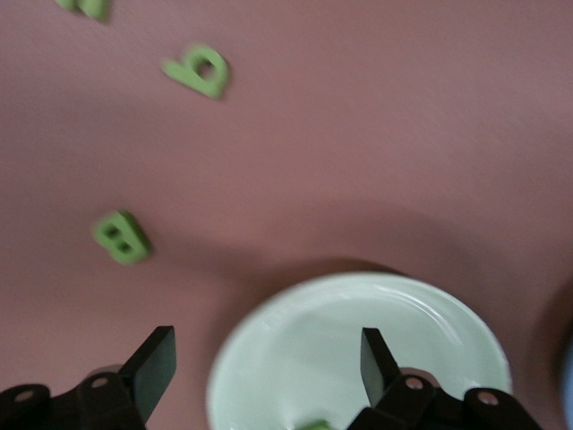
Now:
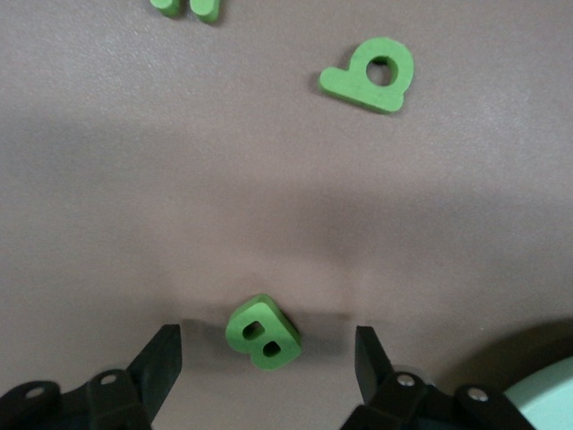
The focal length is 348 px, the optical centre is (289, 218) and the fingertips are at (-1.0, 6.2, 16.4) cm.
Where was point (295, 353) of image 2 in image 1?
[141, 254]
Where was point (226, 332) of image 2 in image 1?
[94, 231]
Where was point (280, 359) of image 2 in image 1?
[131, 257]
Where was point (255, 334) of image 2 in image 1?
[114, 235]
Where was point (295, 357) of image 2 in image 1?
[141, 257]
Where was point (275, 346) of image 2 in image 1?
[128, 247]
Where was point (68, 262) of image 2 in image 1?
out of view
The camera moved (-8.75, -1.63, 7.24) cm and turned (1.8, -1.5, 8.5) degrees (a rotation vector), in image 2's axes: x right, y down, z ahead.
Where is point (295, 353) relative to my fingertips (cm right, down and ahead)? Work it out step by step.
Match in image 1: (141, 254)
Lens distortion: small
Corrected for the turn = (141, 254) rotated by (-1.8, 1.5, -8.5) degrees = (159, 285)
Parallax in x = 159 - 295 = -136 px
Pixels from centre = 159 - 289 = -130 px
Depth = (focal length · move right - pixels from centre · move ahead) / parallax = (348 · (-8.75) - (-130) · 7.24) / (-136) = (-3045 - (-941.2)) / (-136) = -2103.8 / (-136) = 15.5 cm
Right of the camera = (x - centre x) · depth / focal length = (295 - 289) · 15.5 / 348 = 0.3 cm
Down from the camera = (y - centre y) · depth / focal length = (353 - 218) · 15.5 / 348 = 6.0 cm
Offset = (right, down, depth) - fingertips = (0.3, 6.0, 15.5) - (-1.0, 6.2, 16.4) = (1.3, -0.2, -0.9) cm
If I closed now, would that point be between the fingertips? yes
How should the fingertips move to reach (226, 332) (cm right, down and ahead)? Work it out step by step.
Match in image 1: (94, 231)
Lens distortion: small
Corrected for the turn = (94, 231) rotated by (-1.8, 1.5, -8.5) degrees = (110, 269)
Parallax in x = 110 - 226 = -116 px
Pixels from centre = 110 - 289 = -179 px
Depth = (focal length · move right - pixels from centre · move ahead) / parallax = (348 · (-8.75) - (-179) · 7.24) / (-116) = (-3045 - (-1295.96)) / (-116) = -1749.04 / (-116) = 15.1 cm
Right of the camera = (x - centre x) · depth / focal length = (226 - 289) · 15.1 / 348 = -2.7 cm
Down from the camera = (y - centre y) · depth / focal length = (332 - 218) · 15.1 / 348 = 4.9 cm
Offset = (right, down, depth) - fingertips = (-2.7, 4.9, 15.1) - (-1.0, 6.2, 16.4) = (-1.7, -1.3, -1.3) cm
If I closed now, would that point be between the fingertips? maybe
